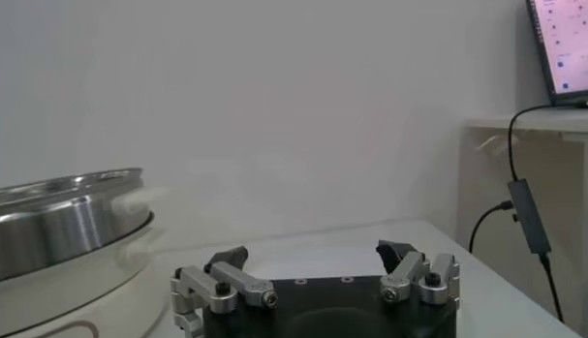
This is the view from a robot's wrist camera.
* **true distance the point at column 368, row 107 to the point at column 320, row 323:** 66.6 cm
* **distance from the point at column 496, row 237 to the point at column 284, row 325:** 82.6 cm
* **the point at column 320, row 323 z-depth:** 12.6 cm
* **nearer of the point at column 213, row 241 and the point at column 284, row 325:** the point at column 284, row 325
